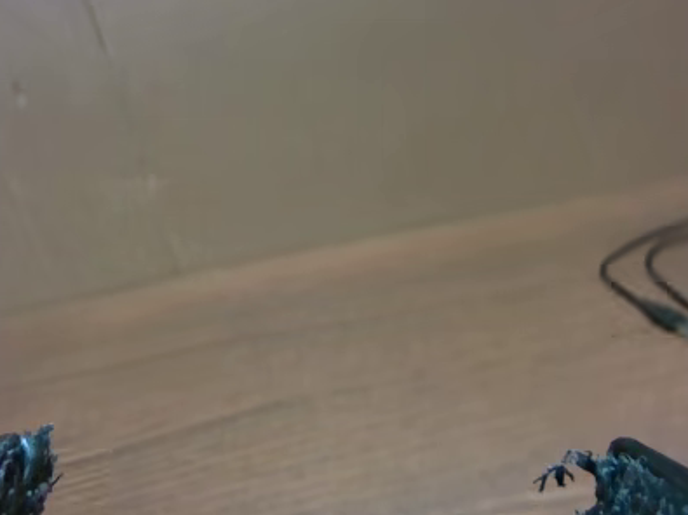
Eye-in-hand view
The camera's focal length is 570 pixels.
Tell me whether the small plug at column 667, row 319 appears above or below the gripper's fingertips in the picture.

above

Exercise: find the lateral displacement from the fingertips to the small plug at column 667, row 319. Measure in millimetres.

right 238

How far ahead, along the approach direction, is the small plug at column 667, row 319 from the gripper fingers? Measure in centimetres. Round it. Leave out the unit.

27

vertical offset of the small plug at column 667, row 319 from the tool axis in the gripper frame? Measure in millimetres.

down 133

